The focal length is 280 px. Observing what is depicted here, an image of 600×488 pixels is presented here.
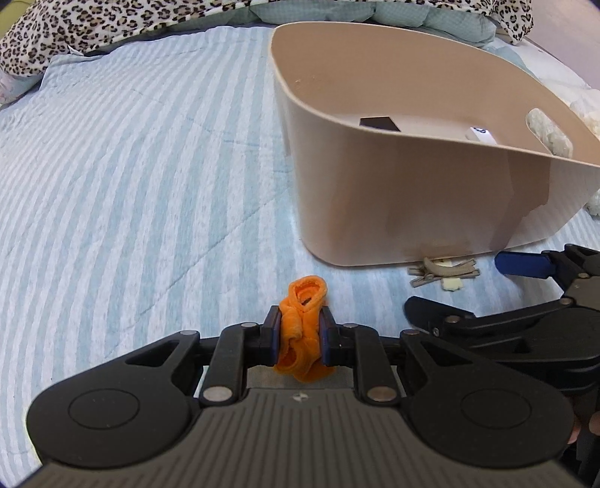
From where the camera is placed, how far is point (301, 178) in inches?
5.41

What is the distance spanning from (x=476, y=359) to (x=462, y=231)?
0.116 metres

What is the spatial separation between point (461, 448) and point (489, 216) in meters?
0.152

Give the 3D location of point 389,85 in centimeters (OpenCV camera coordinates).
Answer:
(9.7, -17.4, 26.1)

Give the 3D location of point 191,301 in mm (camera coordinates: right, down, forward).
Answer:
(-69, 36, 166)

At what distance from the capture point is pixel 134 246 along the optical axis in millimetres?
183

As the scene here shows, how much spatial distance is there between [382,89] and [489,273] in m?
0.217

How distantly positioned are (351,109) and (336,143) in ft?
0.697

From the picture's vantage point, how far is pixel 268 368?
0.466ft

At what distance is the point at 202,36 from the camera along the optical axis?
420 mm

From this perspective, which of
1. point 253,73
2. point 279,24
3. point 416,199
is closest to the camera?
point 416,199

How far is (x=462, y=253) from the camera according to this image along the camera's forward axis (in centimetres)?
18.8

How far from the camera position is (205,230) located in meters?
0.194

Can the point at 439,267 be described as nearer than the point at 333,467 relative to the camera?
No

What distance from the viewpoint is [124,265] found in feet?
0.572

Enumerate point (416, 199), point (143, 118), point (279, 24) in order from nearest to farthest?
1. point (416, 199)
2. point (143, 118)
3. point (279, 24)

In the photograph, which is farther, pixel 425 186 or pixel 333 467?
pixel 425 186

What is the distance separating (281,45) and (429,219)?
18.9cm

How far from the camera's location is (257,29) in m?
0.461

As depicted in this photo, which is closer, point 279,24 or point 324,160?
point 324,160

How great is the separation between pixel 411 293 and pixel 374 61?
0.747 ft

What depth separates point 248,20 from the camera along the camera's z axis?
48.9cm

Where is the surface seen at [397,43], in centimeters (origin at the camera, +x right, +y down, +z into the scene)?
(10.0, -20.6, 22.1)
